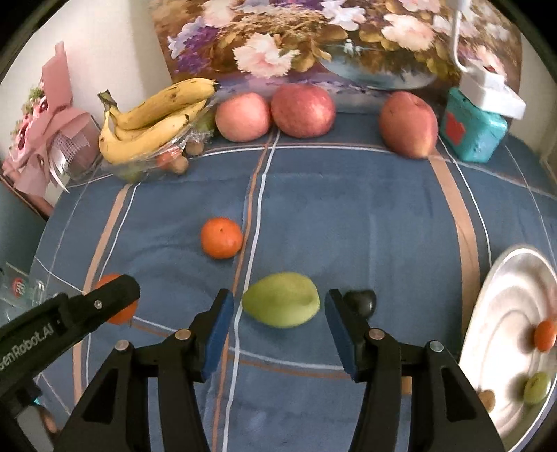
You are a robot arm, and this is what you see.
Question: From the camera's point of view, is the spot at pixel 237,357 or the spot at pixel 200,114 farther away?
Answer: the spot at pixel 200,114

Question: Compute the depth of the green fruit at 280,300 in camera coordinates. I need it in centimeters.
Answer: 11.2 centimeters

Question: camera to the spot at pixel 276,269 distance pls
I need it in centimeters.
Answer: 17.8 centimeters

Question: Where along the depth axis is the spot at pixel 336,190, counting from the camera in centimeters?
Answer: 19.9 centimeters

